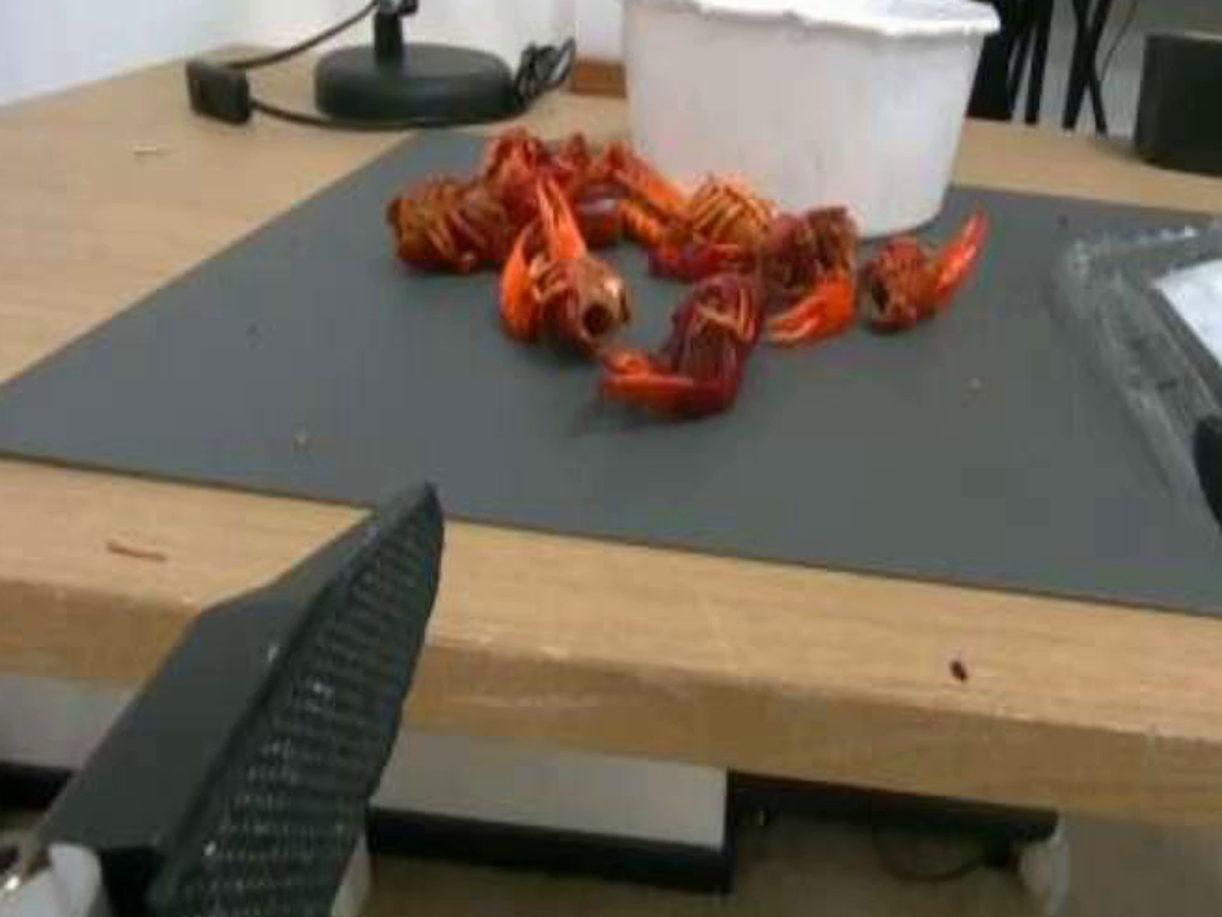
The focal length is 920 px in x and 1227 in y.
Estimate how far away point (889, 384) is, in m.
0.352
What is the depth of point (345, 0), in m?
0.813
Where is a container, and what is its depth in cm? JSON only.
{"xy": [814, 88], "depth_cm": 44.5}
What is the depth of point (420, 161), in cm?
56.4
